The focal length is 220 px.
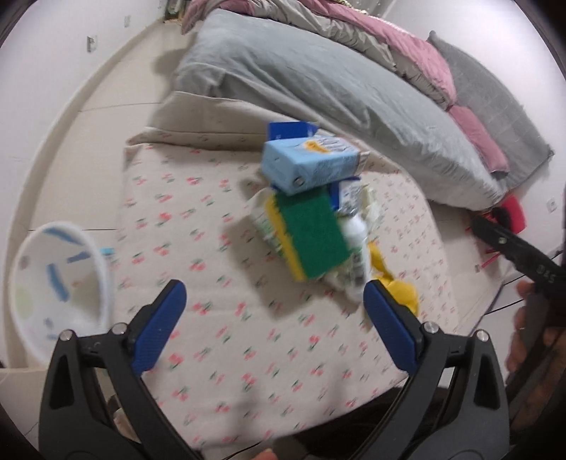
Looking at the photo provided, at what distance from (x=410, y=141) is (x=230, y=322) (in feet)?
1.597

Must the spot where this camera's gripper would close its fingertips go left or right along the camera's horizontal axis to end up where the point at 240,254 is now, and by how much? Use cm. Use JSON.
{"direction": "left", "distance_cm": 3.8}

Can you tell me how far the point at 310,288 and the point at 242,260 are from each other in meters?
0.086

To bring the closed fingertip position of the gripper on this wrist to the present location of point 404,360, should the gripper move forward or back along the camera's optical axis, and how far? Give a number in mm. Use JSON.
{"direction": "back", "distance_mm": 72}

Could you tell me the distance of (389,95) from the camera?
46.1 centimetres

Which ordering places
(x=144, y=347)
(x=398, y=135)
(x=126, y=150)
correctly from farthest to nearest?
(x=398, y=135) → (x=126, y=150) → (x=144, y=347)

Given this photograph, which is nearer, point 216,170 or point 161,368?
point 161,368

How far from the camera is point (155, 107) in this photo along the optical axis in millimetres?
710

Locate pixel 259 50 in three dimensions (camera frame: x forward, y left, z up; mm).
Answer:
(236, 20, 242)

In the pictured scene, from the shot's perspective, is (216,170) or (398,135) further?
(398,135)

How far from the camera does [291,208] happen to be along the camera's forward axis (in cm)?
19.8

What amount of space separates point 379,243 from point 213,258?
0.251 meters

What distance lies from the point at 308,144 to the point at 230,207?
12.0cm

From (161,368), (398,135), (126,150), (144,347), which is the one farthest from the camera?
(398,135)

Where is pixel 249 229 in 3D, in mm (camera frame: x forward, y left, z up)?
(257, 29, -8)

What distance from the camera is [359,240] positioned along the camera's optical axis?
21.6cm

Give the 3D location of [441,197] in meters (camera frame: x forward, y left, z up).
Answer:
(0.702, -0.692, 0.103)

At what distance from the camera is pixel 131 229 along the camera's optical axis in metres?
0.203

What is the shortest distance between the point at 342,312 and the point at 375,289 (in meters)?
0.174

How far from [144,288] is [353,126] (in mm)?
384

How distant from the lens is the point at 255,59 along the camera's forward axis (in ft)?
0.763

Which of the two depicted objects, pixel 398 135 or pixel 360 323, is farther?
pixel 398 135

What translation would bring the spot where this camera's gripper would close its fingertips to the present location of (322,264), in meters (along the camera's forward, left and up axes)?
(0.066, -0.045, -0.005)

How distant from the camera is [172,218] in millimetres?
229

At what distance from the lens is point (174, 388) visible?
149 mm

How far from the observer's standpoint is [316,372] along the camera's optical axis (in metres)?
0.202

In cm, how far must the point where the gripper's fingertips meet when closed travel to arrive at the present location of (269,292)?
10.9
